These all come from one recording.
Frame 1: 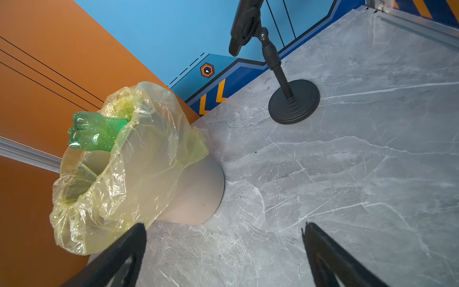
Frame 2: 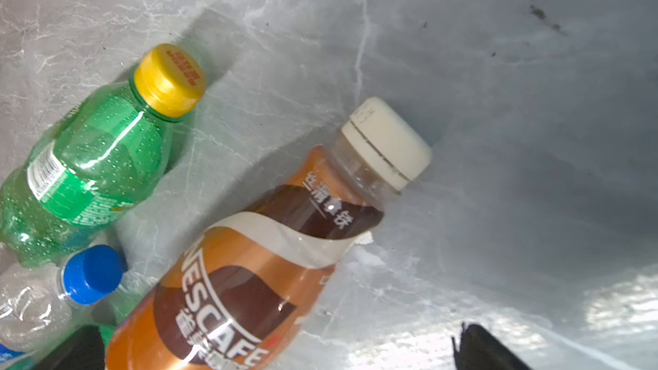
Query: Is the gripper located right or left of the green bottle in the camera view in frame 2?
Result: Right
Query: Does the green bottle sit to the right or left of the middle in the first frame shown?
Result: Left
